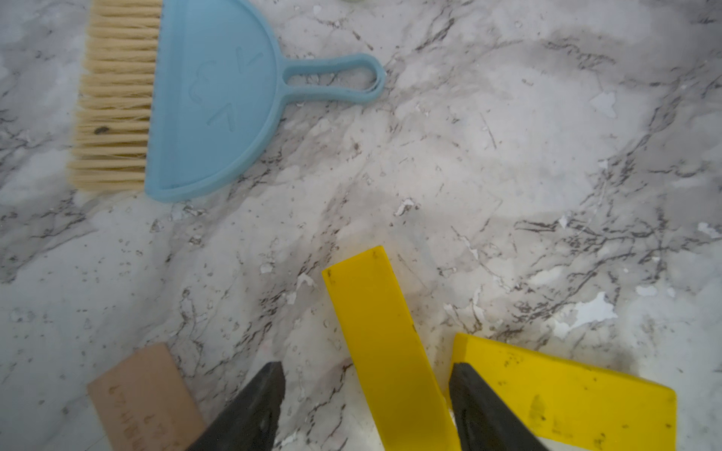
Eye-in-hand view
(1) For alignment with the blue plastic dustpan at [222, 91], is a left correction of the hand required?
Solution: yes
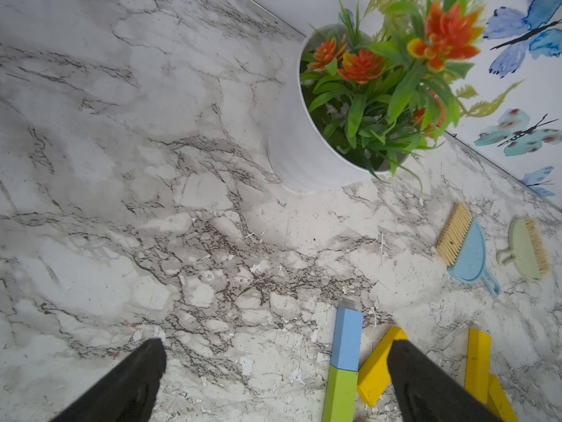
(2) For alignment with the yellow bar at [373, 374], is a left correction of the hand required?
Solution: no
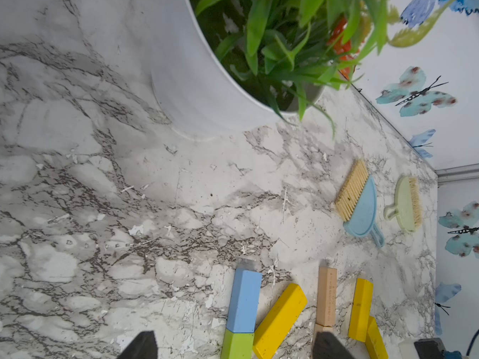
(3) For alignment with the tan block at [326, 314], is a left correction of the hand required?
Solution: no
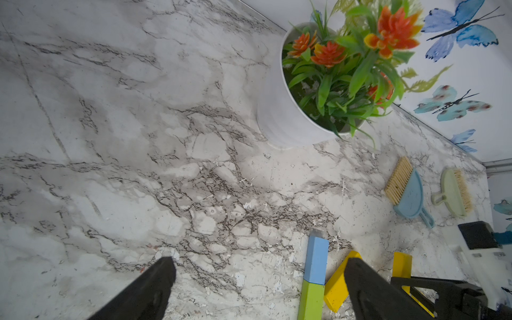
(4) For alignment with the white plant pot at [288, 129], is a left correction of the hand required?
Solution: no
